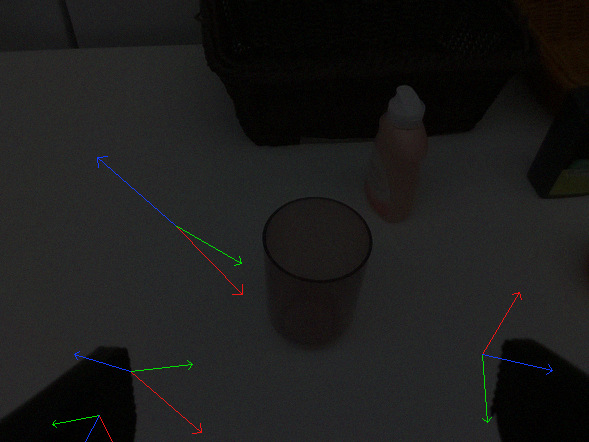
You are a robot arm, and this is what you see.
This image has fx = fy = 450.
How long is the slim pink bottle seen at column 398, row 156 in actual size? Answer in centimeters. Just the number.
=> 12.7
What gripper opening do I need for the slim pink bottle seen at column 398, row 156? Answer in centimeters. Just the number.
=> 4.4
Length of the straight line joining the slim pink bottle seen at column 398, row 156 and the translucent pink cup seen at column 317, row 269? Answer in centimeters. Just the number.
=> 12.1
